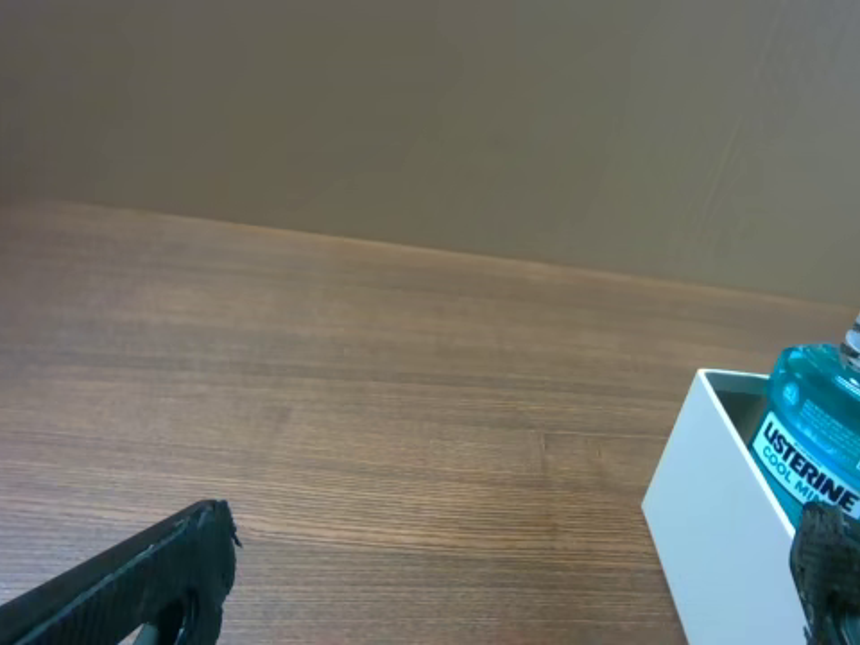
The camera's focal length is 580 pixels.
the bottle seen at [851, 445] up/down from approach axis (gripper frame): Down by 78 millimeters
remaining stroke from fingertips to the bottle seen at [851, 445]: 122 millimeters
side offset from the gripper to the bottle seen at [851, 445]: Right by 139 millimeters
